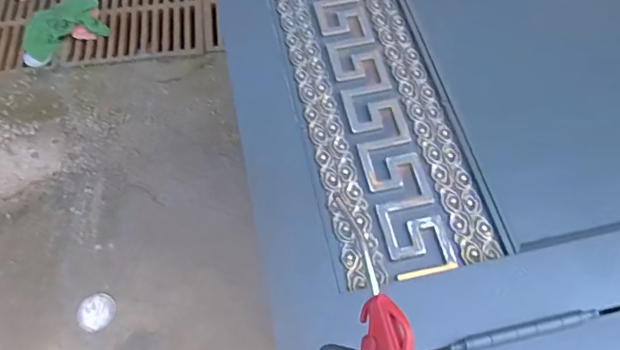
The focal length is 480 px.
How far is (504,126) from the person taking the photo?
1077 mm

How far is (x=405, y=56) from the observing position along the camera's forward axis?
911 millimetres

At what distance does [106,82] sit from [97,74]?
0.191 ft

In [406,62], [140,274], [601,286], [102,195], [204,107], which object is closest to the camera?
[601,286]

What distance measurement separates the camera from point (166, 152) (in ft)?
5.858

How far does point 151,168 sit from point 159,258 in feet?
1.179

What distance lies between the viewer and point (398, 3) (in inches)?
38.85

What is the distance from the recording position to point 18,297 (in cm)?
152.4

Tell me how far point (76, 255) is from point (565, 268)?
4.811 ft

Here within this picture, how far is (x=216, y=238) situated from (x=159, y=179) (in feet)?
1.118

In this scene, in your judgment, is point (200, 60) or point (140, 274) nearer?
point (140, 274)

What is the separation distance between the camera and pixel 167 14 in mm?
2111

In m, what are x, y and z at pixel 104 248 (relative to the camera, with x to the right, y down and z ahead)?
(-0.695, 0.249, 1.609)

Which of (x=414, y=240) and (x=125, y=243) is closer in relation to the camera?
(x=414, y=240)

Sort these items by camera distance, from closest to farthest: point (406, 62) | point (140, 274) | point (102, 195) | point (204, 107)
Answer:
point (406, 62) → point (140, 274) → point (102, 195) → point (204, 107)

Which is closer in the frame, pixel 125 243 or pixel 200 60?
pixel 125 243

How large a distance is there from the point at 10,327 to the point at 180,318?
0.525 m

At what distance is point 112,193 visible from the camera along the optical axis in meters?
1.707

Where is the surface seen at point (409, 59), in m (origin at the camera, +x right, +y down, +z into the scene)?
(0.190, -0.220, 0.907)

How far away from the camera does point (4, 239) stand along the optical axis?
1.624 meters

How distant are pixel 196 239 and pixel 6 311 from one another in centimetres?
62.5

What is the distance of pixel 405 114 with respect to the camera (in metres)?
0.849

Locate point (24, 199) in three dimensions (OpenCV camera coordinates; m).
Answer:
(-1.012, 0.087, 1.687)
